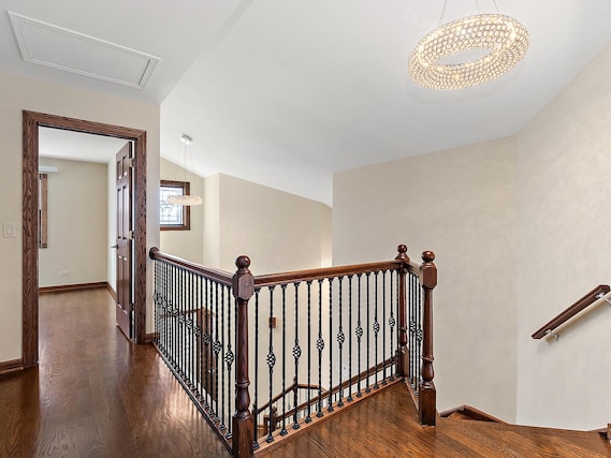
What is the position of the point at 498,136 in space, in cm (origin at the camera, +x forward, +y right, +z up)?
(319, 188, 90)

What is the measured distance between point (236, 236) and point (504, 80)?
5.27 m

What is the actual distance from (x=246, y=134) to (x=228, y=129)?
276 mm

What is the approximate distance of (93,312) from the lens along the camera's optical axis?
13.7 ft

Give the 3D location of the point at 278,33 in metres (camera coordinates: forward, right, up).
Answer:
(2.54, -0.21, 1.53)

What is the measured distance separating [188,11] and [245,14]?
2.49 feet

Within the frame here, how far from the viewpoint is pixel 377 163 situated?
14.3 feet

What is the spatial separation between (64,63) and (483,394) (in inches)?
183

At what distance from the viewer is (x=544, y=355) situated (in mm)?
2792

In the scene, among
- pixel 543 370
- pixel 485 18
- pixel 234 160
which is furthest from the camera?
pixel 234 160

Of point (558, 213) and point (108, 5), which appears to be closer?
point (108, 5)

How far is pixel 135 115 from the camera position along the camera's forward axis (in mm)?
3039

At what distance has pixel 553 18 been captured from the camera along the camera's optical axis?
2051 mm

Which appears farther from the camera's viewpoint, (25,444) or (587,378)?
(587,378)

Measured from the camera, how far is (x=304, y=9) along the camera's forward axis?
2273mm

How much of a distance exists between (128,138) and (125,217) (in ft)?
2.83

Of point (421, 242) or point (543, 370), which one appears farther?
point (421, 242)

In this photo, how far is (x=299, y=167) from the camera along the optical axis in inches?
203

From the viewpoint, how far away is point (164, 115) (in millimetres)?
4908

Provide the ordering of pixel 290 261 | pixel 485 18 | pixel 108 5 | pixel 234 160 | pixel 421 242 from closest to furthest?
pixel 485 18 → pixel 108 5 → pixel 421 242 → pixel 234 160 → pixel 290 261

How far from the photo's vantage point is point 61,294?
17.0 ft

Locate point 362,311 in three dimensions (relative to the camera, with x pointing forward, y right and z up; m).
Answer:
(4.73, 0.82, -1.20)

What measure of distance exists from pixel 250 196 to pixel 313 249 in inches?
70.7
